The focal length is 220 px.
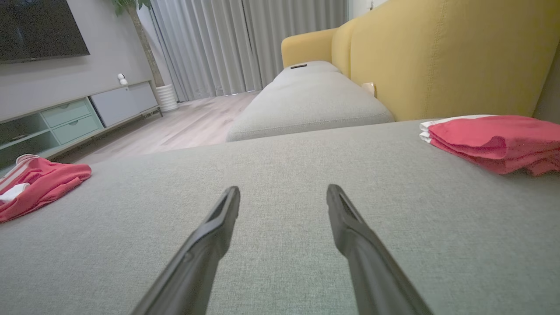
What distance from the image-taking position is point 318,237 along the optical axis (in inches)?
8.41

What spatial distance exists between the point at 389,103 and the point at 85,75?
10.407 ft

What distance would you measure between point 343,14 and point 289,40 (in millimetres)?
1193

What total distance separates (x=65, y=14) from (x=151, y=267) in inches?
128.32

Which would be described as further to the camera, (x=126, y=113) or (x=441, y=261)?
(x=126, y=113)

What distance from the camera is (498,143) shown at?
23.2cm

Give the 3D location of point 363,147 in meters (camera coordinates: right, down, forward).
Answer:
(0.139, -0.046, 0.358)

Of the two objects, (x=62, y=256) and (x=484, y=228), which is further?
(x=62, y=256)

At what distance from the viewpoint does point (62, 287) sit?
0.216 m

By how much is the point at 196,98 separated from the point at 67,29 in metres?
2.071

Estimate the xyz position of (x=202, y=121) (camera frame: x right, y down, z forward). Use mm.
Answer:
(-860, -587, 2381)

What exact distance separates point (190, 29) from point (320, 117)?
12.793 feet

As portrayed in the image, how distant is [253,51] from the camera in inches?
139.60

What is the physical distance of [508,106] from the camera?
519mm

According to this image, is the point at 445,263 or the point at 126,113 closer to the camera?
the point at 445,263

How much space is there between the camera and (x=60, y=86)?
208.0cm

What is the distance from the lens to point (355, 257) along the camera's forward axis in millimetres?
73

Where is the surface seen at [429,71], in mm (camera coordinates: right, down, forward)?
(374, -258, 528)

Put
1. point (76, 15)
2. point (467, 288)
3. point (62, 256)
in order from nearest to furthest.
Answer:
1. point (467, 288)
2. point (62, 256)
3. point (76, 15)

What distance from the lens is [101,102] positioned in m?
2.118

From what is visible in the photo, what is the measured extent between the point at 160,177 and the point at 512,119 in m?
0.561

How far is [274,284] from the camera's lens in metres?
0.184

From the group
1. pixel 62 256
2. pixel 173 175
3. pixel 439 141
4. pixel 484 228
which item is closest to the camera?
pixel 484 228
